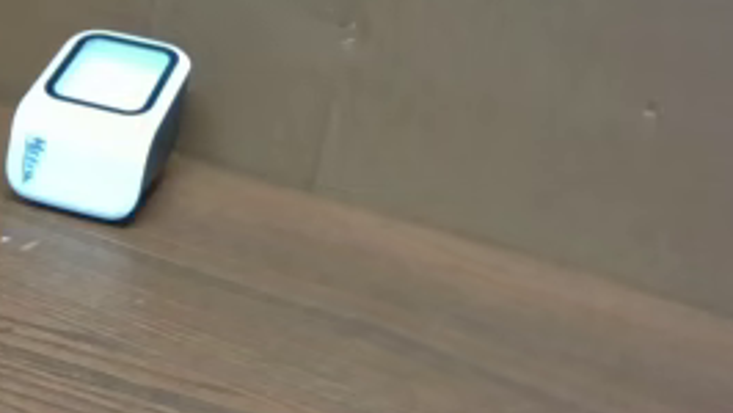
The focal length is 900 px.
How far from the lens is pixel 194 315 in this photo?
47.2cm

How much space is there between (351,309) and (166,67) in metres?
0.202

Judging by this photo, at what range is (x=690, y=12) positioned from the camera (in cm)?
57.0

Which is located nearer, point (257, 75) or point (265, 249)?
point (265, 249)

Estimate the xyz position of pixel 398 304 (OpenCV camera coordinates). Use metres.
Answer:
(0.016, 0.056, 0.535)

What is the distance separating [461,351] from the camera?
1.662 ft

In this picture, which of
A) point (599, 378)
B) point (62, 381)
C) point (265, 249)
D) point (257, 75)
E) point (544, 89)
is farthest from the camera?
point (257, 75)

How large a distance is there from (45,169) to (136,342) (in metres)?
0.151

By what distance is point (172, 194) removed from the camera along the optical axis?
0.603 m

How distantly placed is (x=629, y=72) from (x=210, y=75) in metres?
0.278

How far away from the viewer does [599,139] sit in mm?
606

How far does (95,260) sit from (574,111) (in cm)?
31.5

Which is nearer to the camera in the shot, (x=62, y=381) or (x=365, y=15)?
(x=62, y=381)

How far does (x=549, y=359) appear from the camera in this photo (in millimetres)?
521

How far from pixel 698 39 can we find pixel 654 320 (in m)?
0.170

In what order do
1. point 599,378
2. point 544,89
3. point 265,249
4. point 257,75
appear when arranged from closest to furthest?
point 599,378 < point 265,249 < point 544,89 < point 257,75

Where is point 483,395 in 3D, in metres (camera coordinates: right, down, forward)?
(0.056, 0.094, 0.472)

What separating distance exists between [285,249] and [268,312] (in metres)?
0.081

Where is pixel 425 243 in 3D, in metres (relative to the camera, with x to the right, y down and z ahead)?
(0.036, 0.025, 0.621)

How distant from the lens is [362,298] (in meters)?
0.532

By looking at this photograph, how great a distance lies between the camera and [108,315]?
45.1cm

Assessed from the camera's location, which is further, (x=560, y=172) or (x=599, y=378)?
(x=560, y=172)

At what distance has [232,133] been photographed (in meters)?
0.663
